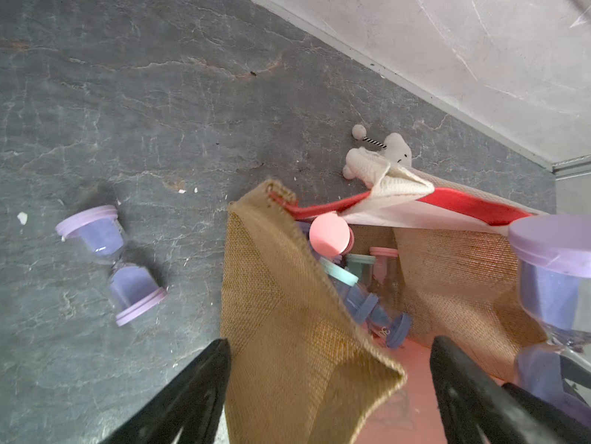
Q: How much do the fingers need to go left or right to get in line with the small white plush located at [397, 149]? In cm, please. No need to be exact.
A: Looks like 10 centimetres right.
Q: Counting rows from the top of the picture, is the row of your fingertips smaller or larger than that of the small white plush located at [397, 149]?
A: The row number is larger for the fingertips.
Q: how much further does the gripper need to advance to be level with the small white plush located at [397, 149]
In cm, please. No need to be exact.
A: The small white plush located at [397, 149]: 32 centimetres.
